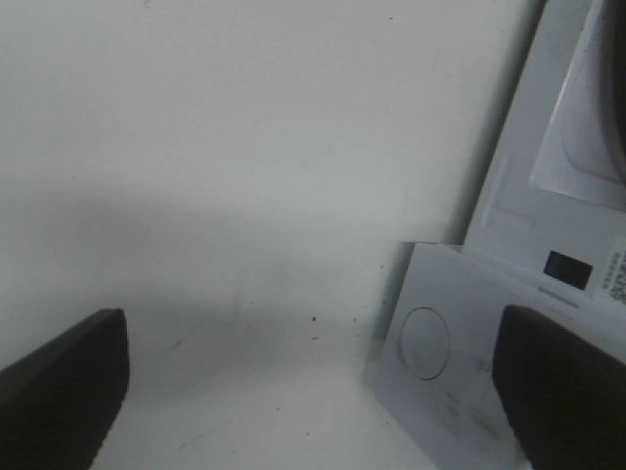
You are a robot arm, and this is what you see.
Find: distance between gripper tips and the round dial seen at x=426, y=343. Reply in plain English.
Answer: Distance from the fingertips to the round dial seen at x=426, y=343: 15.3 centimetres.
